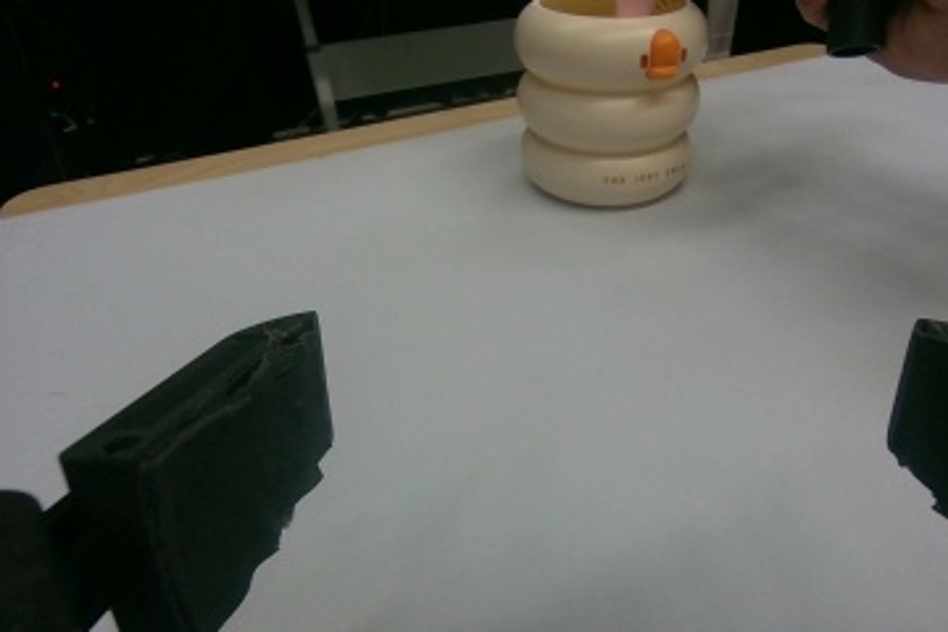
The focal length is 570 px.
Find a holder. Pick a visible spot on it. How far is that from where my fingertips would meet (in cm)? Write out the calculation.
Where the fingertips would meet: pixel (604, 354), depth ≈ 11.4 cm
Holder: pixel (606, 106), depth ≈ 28.8 cm
Forward = object depth - fingertip depth = 28.8 - 11.4 = 17.4 cm
Right of the fingertips ≈ 1.6 cm
Down from the fingertips ≈ -11.4 cm
Straight-line distance = √(forward² + right² + down²) = √(17.4² + 1.6² + (-11.4)²) = 20.9 cm
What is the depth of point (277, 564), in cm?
16.6
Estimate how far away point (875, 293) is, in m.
0.264
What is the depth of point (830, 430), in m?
0.203
